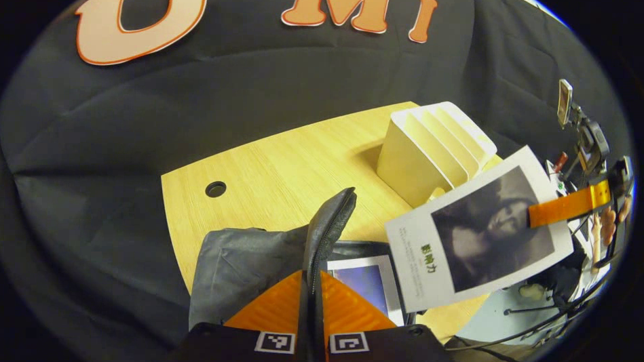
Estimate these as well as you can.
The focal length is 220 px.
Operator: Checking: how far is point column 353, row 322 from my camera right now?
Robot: 79 mm.
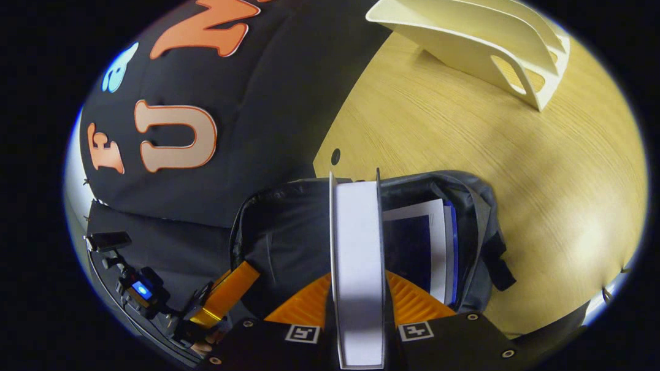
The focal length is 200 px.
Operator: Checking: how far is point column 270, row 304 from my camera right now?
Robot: 181 mm.
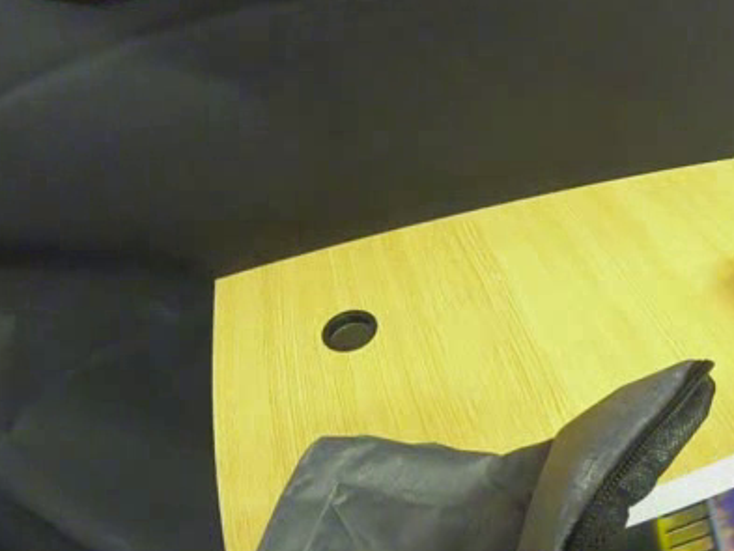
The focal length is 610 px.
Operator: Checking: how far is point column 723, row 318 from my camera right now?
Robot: 513 mm.
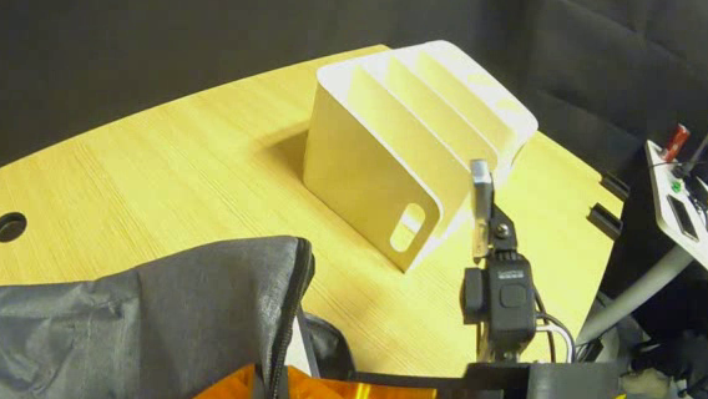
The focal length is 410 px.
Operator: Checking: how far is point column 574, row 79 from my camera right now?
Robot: 1166 mm.
